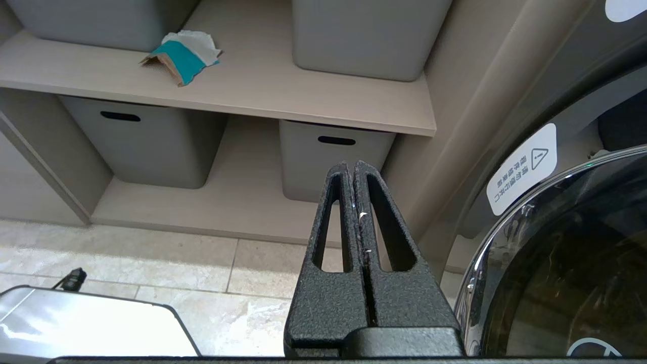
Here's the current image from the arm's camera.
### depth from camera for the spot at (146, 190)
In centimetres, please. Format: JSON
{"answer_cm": 90.0}

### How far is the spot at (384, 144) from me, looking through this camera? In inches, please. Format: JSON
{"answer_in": 29.1}

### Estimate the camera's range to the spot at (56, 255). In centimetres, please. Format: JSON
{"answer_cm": 80.0}

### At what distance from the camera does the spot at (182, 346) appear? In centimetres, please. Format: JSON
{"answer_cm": 48.8}

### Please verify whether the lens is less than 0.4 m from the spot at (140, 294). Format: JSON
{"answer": false}

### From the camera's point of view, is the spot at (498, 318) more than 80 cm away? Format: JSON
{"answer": false}

